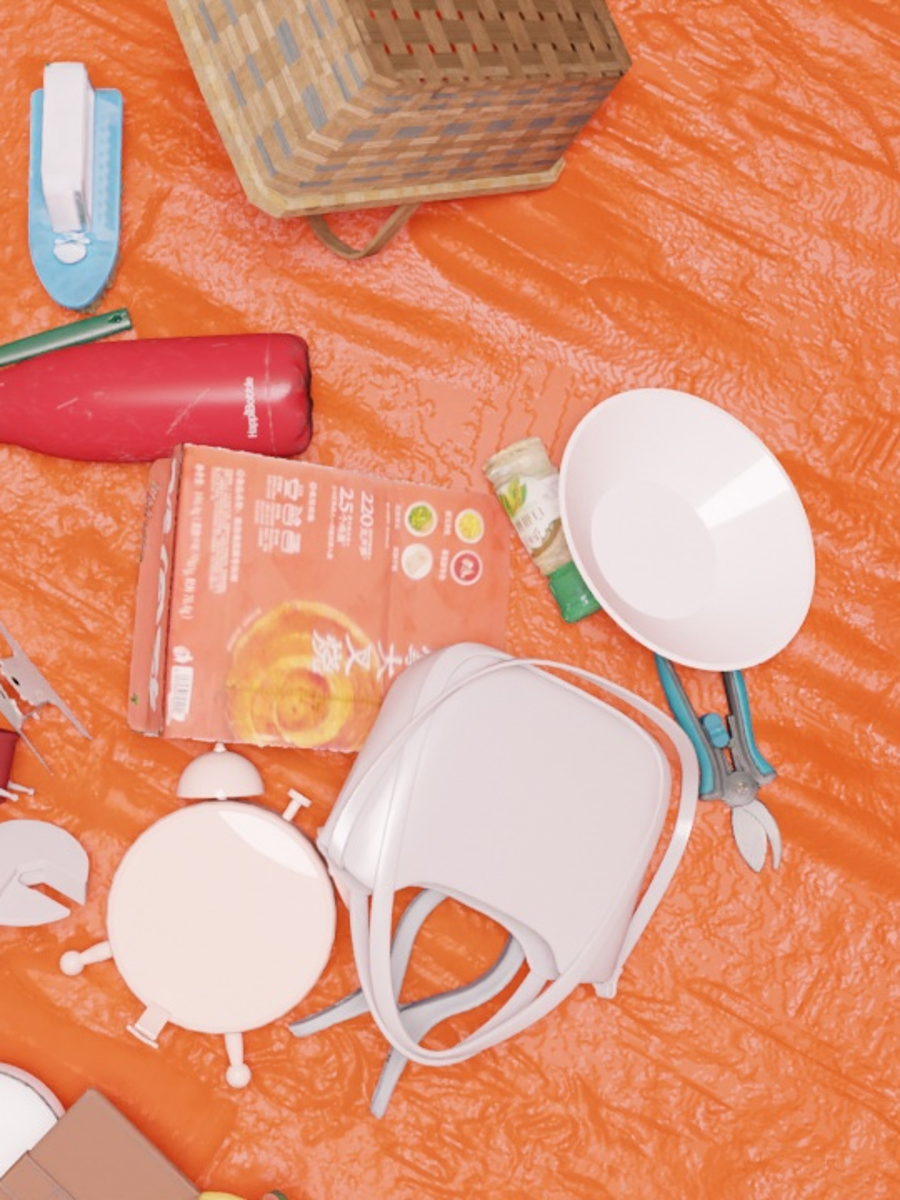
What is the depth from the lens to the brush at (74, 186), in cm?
91.6
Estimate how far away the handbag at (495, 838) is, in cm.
84.3
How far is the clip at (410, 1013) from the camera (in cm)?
89.5
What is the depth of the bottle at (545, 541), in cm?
91.1
